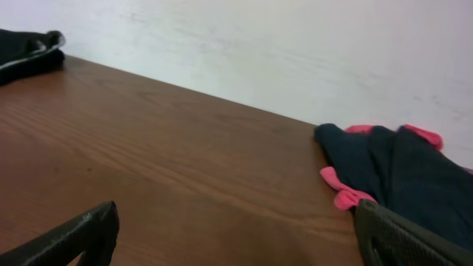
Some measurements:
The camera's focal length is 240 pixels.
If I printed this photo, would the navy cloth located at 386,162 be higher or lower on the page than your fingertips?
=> In the photo, the navy cloth located at 386,162 appears higher than the fingertips.
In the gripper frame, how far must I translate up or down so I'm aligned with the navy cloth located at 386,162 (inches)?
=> Move 6.1 inches down.
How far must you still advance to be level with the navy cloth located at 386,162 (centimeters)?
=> 29.4 centimeters along the approach axis.
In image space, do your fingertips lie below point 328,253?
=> No.
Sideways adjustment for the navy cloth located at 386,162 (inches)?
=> Maybe 10.6 inches to the right.
